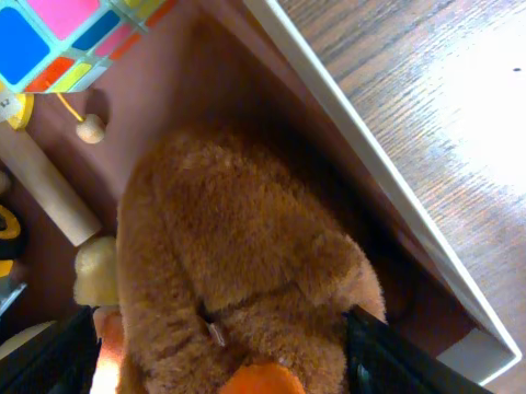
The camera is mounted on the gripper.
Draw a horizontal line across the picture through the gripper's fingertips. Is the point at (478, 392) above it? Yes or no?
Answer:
No.
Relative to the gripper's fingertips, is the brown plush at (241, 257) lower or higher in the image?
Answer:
The brown plush at (241, 257) is higher in the image.
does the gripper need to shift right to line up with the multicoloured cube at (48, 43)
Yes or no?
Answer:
no
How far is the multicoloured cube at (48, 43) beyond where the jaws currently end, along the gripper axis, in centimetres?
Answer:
It's 3.2 cm.
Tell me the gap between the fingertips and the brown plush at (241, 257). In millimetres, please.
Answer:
approx 21 mm
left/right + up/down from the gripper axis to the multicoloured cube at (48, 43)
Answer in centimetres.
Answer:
Move the gripper 4.5 cm left and 6.8 cm up.
